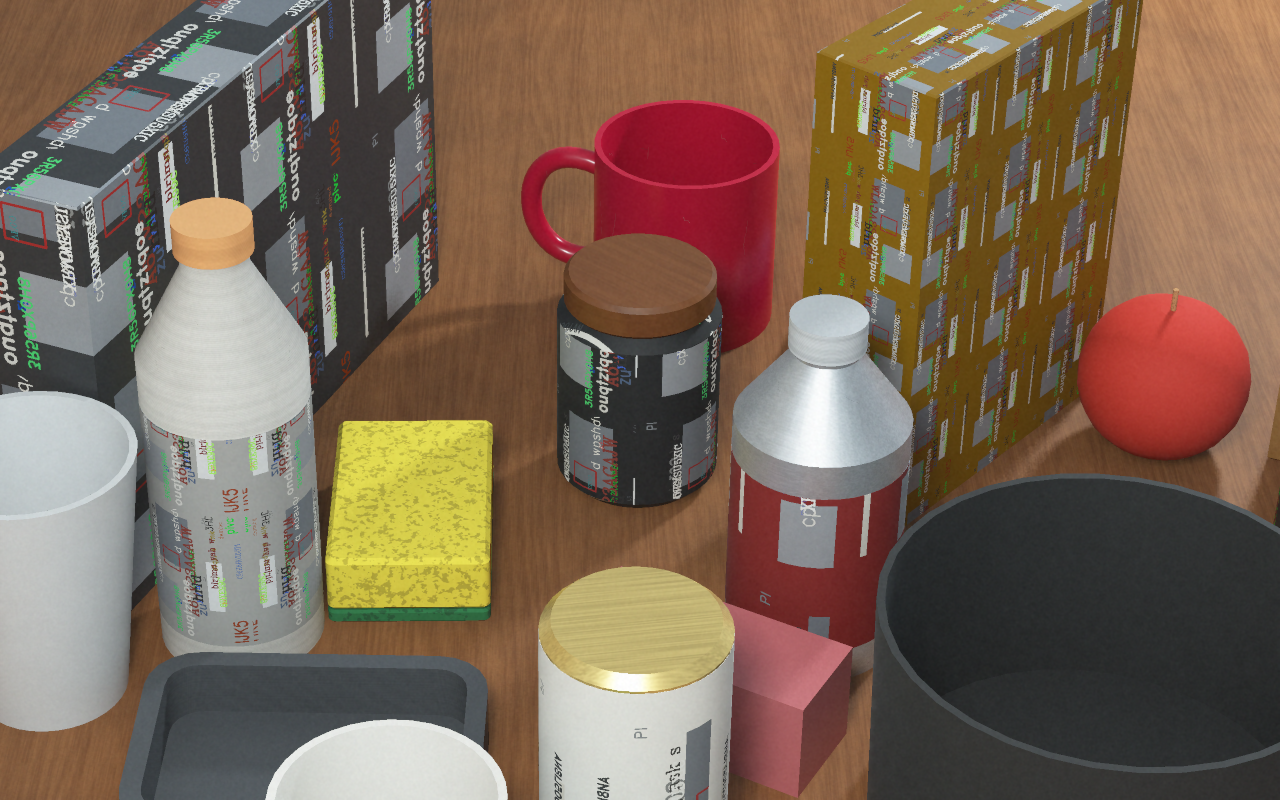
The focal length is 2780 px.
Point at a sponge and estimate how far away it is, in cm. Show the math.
Position in the image: (411, 522)
Edge pixels: (329, 521), (492, 521)
Apparent size = 492 − 329 = 163 px
Physical size ≈ 6.6 cm
Depth = focal length × physical size / apparent size = 2780 × 6.6 / 163 = 112.6 cm
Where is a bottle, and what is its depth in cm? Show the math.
Position in the image: (818, 480)
Edge pixels: (805, 630), (833, 295)
Apparent size = √((833 − 805)² + (630 − 295)²) = 336 px
Physical size ≈ 13.3 cm
Depth = focal length × physical size / apparent size = 2780 × 13.3 / 336 = 110.0 cm
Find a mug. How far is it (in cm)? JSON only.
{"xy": [679, 211], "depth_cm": 124.7}
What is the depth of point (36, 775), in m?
1.04
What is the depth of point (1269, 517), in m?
1.19
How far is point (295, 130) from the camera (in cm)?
116.2
